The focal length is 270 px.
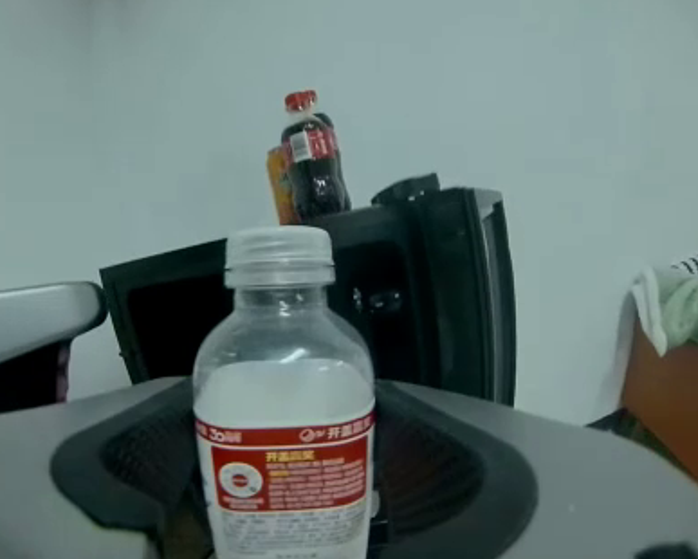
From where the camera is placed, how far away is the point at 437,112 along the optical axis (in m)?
0.73

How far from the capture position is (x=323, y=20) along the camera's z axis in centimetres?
66.1

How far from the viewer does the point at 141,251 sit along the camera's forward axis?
847 mm

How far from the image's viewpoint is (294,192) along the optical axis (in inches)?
12.16

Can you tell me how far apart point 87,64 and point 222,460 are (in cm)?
151.6

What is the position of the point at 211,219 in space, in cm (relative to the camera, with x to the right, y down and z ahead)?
(-46.4, -20.4, 82.9)

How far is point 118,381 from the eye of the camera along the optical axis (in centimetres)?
73.6

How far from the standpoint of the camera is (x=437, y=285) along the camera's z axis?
22.0cm

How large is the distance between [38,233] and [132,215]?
0.36 metres

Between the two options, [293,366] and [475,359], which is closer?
[293,366]

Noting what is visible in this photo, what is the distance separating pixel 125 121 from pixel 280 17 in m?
0.72

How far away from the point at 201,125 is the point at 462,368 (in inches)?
39.29

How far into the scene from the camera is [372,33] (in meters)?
0.67

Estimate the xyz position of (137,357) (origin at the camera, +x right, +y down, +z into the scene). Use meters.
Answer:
(-0.253, 0.105, 0.267)

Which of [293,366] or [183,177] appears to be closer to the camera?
[293,366]

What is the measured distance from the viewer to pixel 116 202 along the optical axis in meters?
0.80

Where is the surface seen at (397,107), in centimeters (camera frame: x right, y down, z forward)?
(16.5, -51.0, 73.3)

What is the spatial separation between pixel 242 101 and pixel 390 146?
1.671ft

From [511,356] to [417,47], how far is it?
2.889ft

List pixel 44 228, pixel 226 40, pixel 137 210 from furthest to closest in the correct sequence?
pixel 137 210, pixel 226 40, pixel 44 228

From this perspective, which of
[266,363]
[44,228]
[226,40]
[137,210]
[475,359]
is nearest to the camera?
[266,363]

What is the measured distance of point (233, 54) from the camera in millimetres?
690

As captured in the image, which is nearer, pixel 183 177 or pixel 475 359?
pixel 475 359
